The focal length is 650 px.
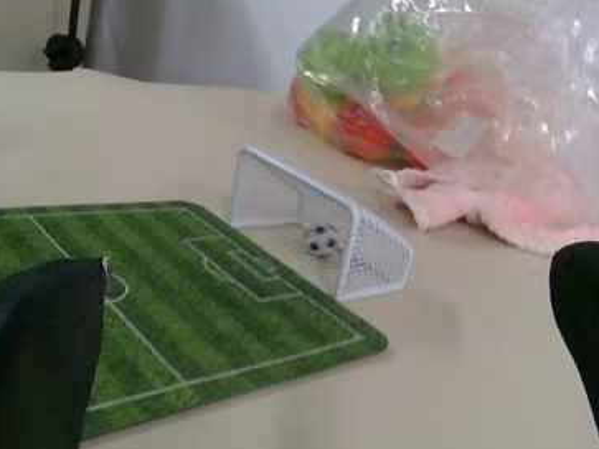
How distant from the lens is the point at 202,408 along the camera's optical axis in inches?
9.80

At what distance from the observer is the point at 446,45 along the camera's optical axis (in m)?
0.62

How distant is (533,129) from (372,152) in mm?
180

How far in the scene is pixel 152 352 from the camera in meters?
0.28

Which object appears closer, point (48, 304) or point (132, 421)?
point (48, 304)

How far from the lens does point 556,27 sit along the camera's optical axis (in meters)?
0.54

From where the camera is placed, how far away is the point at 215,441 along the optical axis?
23.2 centimetres

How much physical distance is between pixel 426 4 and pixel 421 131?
0.12m

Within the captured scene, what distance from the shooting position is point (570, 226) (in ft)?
1.90

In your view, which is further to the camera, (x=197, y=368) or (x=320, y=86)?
(x=320, y=86)

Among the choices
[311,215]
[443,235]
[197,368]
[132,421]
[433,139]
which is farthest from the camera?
[433,139]

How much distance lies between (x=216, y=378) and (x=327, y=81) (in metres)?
0.48

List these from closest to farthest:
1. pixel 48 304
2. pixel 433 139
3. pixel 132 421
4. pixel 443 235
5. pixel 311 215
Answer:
pixel 48 304
pixel 132 421
pixel 311 215
pixel 443 235
pixel 433 139

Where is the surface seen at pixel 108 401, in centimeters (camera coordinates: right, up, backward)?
(-7.1, -6.6, -23.8)

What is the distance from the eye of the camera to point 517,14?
555 mm

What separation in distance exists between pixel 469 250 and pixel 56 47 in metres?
0.96

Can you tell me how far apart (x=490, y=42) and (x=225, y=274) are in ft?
1.19

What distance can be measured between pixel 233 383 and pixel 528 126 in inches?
17.19

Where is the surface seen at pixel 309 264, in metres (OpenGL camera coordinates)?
(0.006, -0.026, -0.409)

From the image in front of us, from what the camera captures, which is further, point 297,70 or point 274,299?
point 297,70

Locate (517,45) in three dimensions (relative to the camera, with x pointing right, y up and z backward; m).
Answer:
(0.189, 0.156, -0.568)

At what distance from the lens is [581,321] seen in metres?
0.09

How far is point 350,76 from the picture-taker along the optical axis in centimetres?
67.2
